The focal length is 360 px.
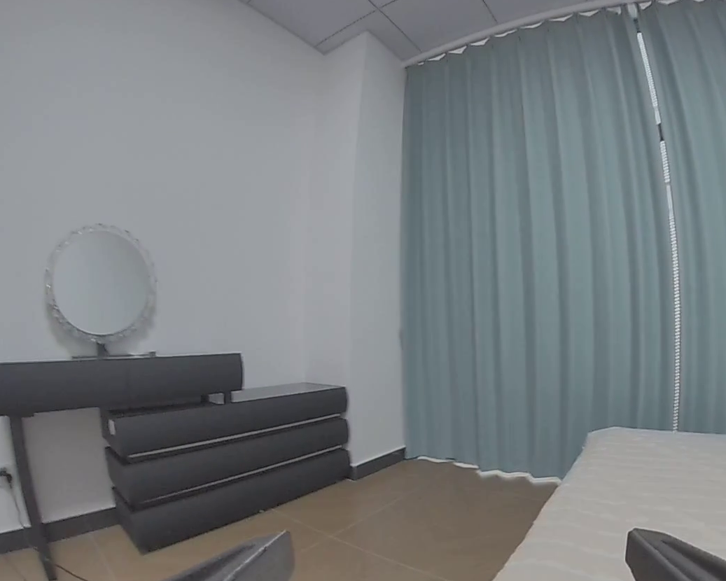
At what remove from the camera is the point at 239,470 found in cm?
153.8

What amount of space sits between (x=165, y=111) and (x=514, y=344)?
7.309 feet

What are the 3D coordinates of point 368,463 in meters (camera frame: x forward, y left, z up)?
(2.045, -0.001, -1.024)

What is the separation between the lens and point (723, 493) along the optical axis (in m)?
0.482

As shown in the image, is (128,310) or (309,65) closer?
(128,310)

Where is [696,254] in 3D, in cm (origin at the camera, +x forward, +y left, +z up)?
(126.7, -152.8, 24.9)

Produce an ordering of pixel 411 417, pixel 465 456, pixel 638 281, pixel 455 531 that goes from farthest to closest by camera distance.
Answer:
pixel 411 417
pixel 465 456
pixel 638 281
pixel 455 531

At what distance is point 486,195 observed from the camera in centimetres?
210.3

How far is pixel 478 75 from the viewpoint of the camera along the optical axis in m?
2.258

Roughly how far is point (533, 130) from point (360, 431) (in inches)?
80.91

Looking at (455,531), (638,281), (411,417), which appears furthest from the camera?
(411,417)

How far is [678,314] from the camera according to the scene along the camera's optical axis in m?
1.302

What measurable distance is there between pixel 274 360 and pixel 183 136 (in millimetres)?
1312

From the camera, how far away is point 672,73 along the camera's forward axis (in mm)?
1407

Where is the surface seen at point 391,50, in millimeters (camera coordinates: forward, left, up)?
(2553, -123, 1803)

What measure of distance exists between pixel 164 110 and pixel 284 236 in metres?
0.972

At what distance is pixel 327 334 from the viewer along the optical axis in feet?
7.197

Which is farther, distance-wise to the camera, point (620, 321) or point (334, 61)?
point (334, 61)

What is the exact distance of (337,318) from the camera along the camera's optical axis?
216.1 cm

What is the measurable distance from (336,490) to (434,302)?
4.122 ft

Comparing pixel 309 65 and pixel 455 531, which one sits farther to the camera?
pixel 309 65

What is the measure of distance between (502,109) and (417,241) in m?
1.005

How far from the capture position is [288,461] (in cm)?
175.2
